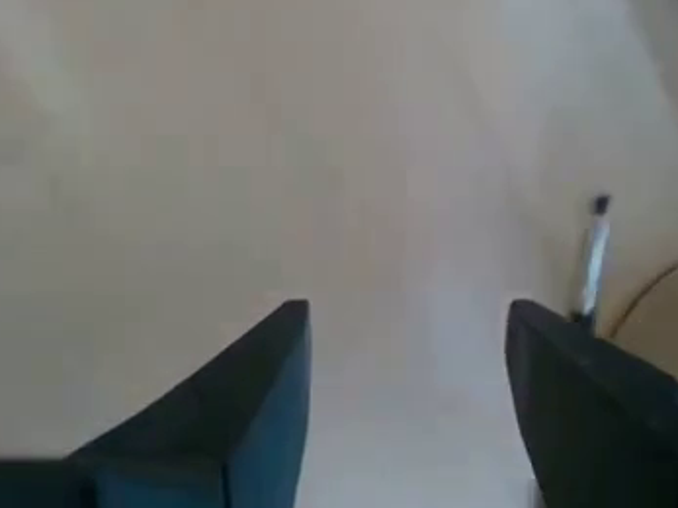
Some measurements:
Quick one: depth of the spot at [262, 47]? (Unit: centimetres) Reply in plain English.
It's 15.7 centimeters away.
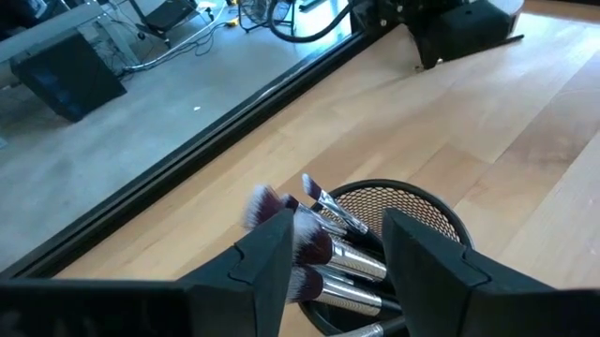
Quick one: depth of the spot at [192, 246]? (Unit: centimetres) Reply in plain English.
It's 29.8 centimeters away.
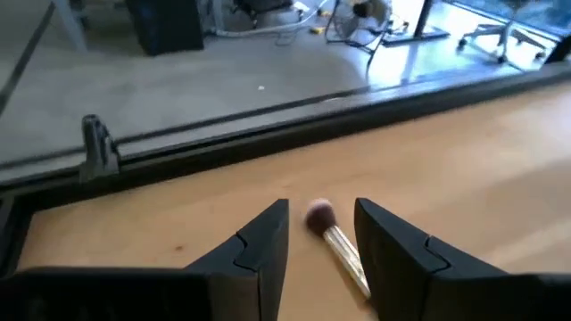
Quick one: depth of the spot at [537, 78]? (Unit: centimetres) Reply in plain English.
It's 36.6 centimeters away.
